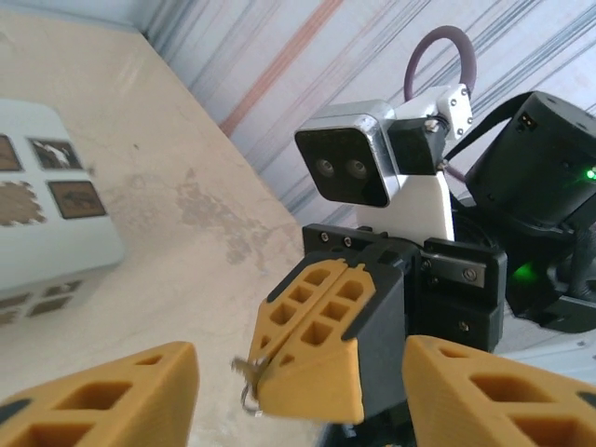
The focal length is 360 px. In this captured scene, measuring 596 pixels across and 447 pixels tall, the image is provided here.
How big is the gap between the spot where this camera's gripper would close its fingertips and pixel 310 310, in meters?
0.053

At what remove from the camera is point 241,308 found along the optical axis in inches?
18.92

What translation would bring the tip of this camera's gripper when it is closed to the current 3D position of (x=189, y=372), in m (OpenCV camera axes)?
(-0.026, 0.003, -0.005)

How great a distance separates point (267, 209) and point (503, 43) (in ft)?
1.517

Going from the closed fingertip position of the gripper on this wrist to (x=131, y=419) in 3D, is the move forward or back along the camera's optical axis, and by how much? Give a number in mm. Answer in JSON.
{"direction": "back", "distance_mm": 34}

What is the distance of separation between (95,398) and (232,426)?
355mm

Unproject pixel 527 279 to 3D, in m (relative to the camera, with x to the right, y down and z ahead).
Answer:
(0.144, 0.036, 0.222)

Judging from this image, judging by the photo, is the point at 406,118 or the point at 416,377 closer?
the point at 416,377

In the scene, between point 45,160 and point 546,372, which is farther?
point 45,160

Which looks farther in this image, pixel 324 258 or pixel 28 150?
pixel 28 150

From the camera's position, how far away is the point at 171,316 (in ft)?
1.326

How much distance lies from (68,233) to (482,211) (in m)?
0.297

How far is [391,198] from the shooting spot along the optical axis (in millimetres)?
159

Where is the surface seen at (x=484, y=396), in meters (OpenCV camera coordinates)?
(0.033, 0.030, 0.062)

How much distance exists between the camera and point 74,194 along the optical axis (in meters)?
0.308

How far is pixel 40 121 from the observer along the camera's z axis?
1.074 feet

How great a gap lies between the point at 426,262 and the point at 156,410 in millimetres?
130

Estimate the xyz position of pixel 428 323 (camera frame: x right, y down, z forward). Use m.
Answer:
(0.062, 0.047, 0.165)

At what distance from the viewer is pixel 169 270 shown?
1.435 feet

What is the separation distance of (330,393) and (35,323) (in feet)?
0.980

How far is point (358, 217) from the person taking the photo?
19.6 cm

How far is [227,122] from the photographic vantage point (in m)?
0.776

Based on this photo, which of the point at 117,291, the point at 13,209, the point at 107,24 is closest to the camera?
the point at 13,209

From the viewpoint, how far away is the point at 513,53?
0.554 m

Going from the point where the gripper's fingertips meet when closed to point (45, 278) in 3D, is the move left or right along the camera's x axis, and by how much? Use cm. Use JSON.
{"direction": "left", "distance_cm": 17.9}

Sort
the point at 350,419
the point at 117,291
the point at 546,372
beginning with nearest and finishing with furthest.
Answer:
the point at 546,372 < the point at 350,419 < the point at 117,291

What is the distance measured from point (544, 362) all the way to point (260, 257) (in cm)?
50.1
